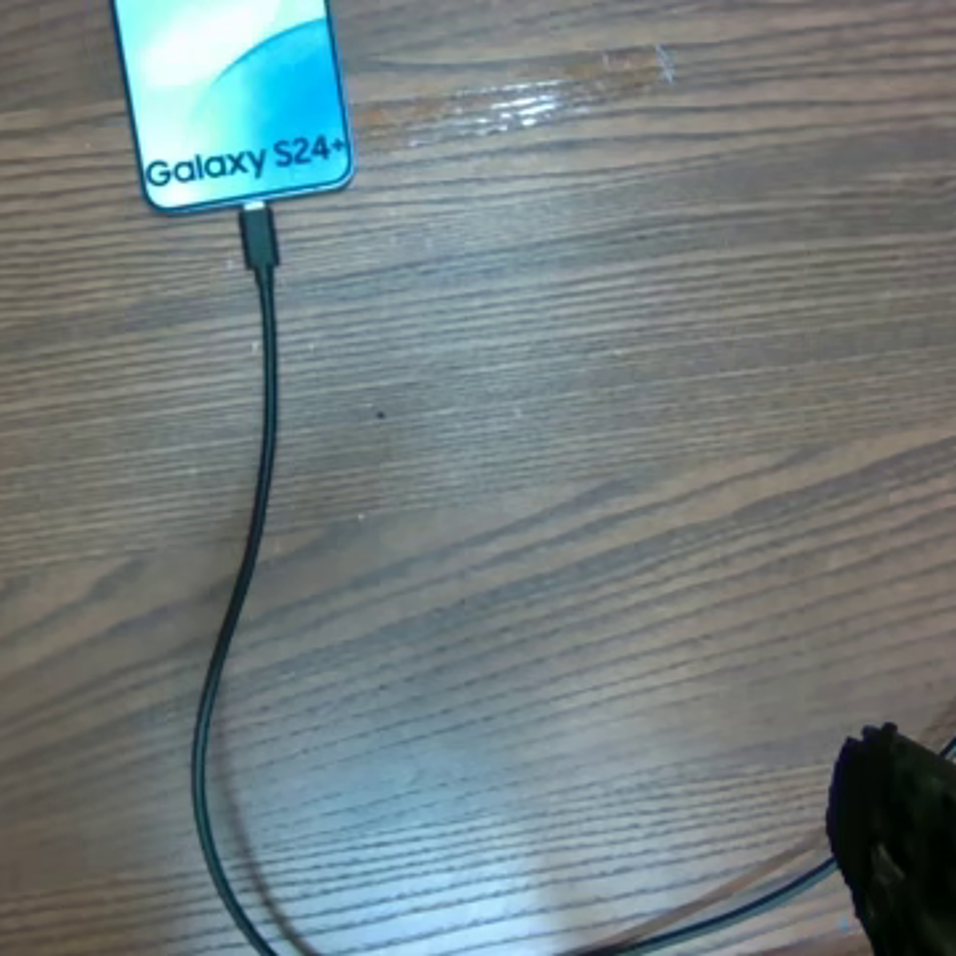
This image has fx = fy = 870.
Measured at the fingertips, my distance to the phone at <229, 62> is 11 in.
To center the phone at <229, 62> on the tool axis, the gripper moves 2 in left and 3 in up.
